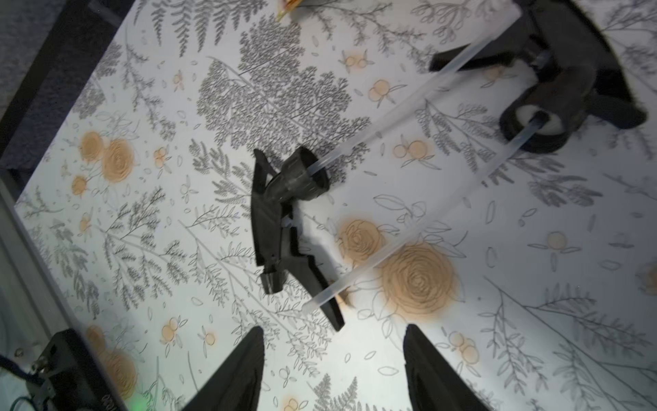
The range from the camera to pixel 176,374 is 19 cm.
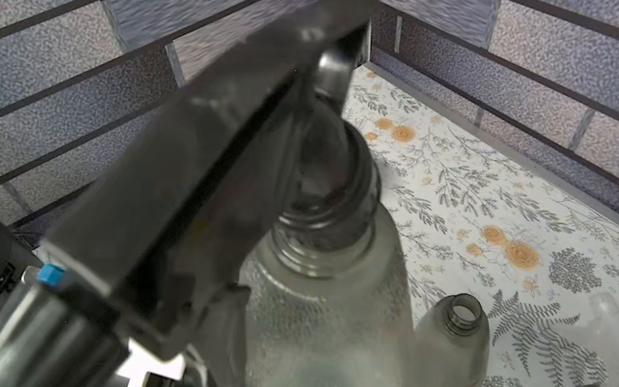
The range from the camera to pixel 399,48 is 82 cm.
